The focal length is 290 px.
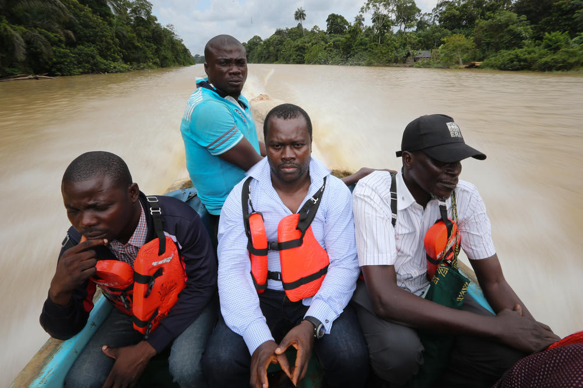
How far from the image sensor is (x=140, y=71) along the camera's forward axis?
24734 millimetres

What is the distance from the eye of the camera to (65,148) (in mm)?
5613

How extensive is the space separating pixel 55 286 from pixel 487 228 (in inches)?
75.8

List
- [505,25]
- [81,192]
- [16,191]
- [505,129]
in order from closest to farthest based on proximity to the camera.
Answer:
[81,192] → [16,191] → [505,129] → [505,25]

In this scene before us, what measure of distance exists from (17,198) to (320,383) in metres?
4.86

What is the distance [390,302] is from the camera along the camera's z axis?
49.8 inches

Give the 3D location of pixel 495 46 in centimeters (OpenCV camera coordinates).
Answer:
(1375, -990, 1931)

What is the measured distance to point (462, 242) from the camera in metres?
1.45

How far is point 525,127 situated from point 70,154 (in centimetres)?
855

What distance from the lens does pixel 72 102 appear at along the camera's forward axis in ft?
30.4

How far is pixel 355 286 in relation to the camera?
5.03 feet

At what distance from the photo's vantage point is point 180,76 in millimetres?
19750

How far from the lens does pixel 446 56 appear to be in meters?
21.6

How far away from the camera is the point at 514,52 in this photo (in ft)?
52.8

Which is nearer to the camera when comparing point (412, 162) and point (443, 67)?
point (412, 162)

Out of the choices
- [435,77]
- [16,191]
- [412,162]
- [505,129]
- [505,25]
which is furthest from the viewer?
[505,25]

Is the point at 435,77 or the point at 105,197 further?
the point at 435,77

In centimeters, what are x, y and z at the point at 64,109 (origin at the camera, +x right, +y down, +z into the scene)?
(-653, -244, 826)

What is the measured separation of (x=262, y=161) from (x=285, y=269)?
61 cm

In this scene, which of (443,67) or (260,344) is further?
(443,67)

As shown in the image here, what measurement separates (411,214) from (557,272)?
6.99 feet

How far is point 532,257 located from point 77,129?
8425 millimetres

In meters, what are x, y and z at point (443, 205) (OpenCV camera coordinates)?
(0.70, 0.06, 1.32)
